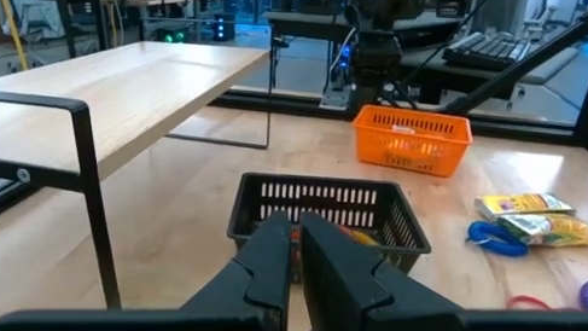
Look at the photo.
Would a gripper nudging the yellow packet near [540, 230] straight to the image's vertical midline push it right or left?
left
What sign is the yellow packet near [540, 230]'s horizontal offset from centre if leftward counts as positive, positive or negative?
negative
